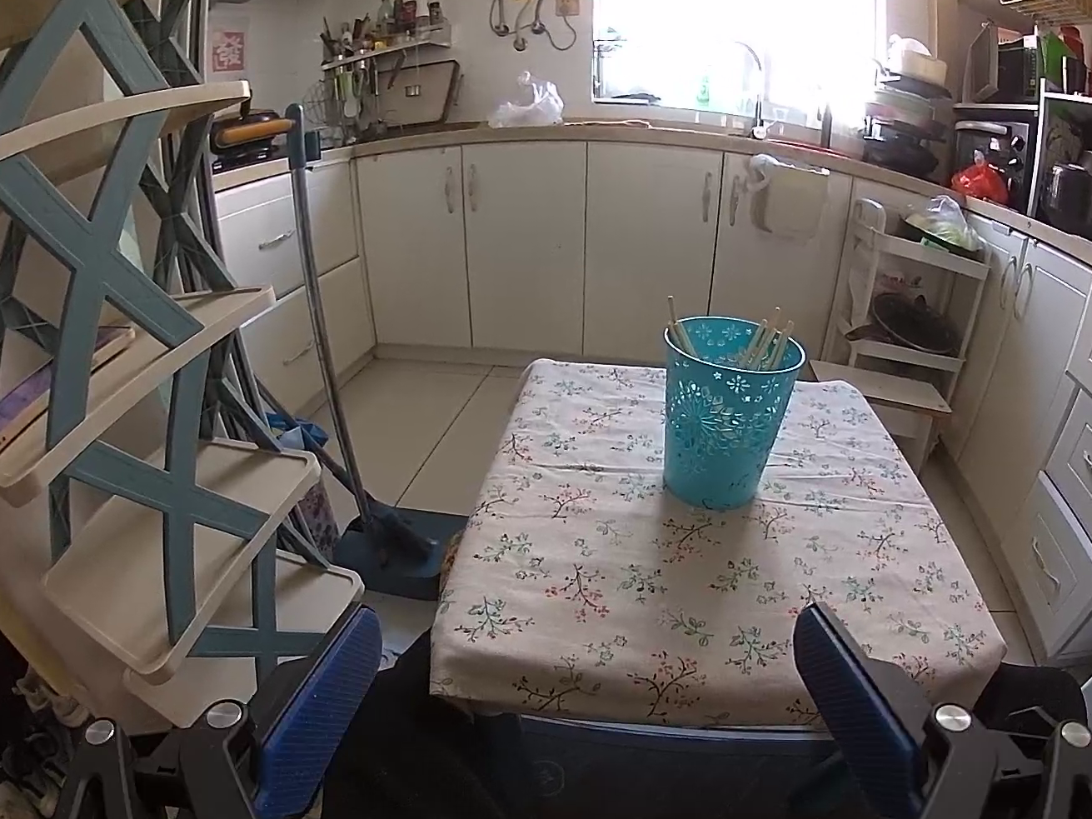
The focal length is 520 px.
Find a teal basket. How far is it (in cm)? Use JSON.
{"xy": [724, 412], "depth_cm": 43.6}
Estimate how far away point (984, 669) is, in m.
0.327
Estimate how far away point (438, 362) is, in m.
1.725
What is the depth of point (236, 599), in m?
0.377
